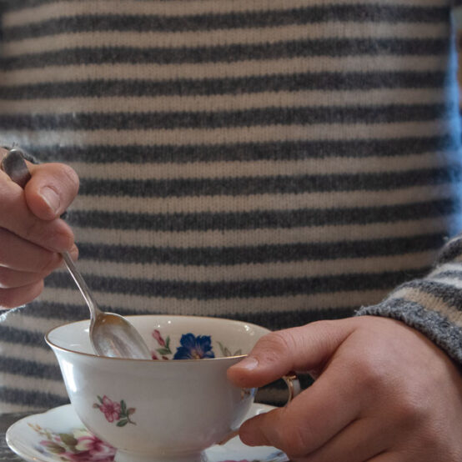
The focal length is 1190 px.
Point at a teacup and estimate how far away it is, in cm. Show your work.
Pixel: (159, 389)
Opposite edges: (69, 392), (289, 389)
Apparent size = √((289 − 69)² + (392 − 389)²) = 220 px
Real size ≈ 10.8 cm
Distance from the camera = focal length × real size / apparent size = 1190 × 10.8 / 220 = 58.4 cm
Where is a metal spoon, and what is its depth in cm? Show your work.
Pixel: (100, 321)
Opposite edges: (7, 152), (134, 359)
Apparent size = √((134 − 7)² + (359 − 152)²) = 243 px
Real size ≈ 13.0 cm
Distance from the camera = focal length × real size / apparent size = 1190 × 13.0 / 243 = 63.7 cm
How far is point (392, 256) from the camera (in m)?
0.763
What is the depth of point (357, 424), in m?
0.564
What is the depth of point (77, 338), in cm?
64.4
